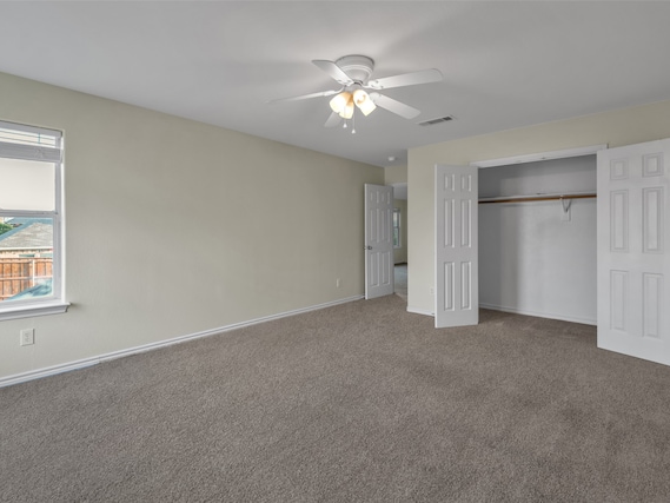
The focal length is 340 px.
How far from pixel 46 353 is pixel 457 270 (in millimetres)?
4316

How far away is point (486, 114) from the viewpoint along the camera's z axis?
3.67m

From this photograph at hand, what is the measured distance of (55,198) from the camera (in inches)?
115

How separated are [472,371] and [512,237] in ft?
9.22

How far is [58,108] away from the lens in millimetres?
2828

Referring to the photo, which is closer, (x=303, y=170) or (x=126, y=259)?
(x=126, y=259)

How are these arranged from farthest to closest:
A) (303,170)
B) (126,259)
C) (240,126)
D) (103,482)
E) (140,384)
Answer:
(303,170) → (240,126) → (126,259) → (140,384) → (103,482)

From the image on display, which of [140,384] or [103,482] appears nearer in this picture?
[103,482]

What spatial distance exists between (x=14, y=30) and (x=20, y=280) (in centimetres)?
189

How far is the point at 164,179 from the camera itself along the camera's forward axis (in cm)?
349

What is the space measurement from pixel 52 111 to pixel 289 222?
273 centimetres

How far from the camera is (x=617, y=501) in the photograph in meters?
1.56

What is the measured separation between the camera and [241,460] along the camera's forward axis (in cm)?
181

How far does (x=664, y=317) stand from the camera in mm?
3124

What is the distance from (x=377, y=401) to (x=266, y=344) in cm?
157

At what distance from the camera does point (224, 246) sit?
13.2 feet

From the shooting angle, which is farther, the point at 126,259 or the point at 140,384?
the point at 126,259

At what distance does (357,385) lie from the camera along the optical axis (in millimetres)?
2694

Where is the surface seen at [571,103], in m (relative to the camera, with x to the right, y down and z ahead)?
(2.26, -1.42, 3.35)

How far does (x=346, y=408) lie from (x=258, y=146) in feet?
10.9

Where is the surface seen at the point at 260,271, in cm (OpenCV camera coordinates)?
(-96, 26, 443)

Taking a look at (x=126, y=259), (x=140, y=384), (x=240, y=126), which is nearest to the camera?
(x=140, y=384)

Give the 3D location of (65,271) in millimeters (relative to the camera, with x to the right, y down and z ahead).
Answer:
(-2331, 173, 2904)
